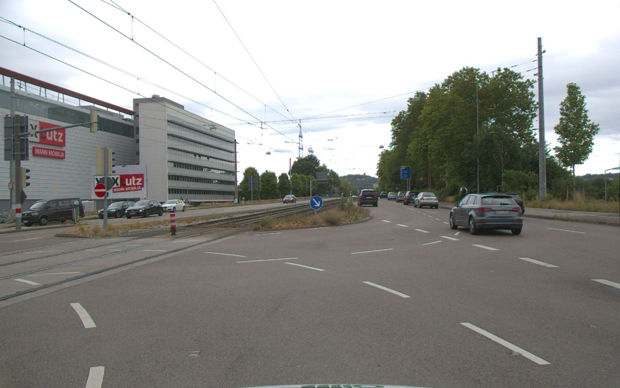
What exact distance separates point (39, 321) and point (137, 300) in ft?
4.49

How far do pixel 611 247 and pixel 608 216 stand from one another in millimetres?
13893

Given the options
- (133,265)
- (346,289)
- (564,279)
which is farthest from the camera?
(133,265)

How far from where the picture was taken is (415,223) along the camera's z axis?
2391 centimetres

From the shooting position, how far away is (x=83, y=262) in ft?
39.3

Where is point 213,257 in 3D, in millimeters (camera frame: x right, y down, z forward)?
(-2386, 1499, 12242)

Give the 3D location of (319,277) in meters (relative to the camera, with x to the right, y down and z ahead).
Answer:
(0.09, 1.48, 9.32)

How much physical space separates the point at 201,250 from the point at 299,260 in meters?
3.58

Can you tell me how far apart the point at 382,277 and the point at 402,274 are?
570mm

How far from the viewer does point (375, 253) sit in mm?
12834

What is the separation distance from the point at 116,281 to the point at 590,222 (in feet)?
70.3

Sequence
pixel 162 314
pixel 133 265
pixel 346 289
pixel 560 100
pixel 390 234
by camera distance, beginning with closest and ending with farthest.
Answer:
pixel 162 314, pixel 346 289, pixel 133 265, pixel 390 234, pixel 560 100

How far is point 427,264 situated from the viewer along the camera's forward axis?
35.4ft

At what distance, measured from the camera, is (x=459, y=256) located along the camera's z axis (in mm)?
12114

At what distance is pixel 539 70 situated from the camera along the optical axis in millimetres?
39921

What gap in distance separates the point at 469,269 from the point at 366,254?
301cm

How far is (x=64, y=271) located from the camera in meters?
10.6

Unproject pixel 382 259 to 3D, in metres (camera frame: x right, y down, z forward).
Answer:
(1.51, 1.46, 11.76)

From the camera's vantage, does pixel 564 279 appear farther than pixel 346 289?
Yes

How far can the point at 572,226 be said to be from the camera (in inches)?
853

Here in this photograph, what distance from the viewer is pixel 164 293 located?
798 cm

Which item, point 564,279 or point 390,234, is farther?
point 390,234

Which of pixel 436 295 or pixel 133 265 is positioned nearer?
pixel 436 295
